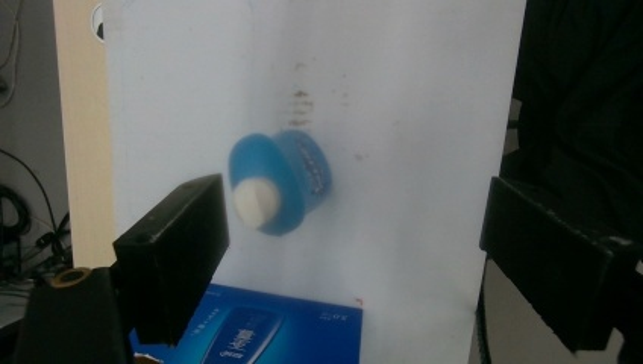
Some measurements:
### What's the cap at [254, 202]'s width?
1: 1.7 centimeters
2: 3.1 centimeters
2

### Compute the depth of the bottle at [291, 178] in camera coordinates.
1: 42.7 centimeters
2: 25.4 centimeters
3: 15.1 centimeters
2

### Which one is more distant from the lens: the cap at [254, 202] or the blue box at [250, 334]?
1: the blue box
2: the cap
1

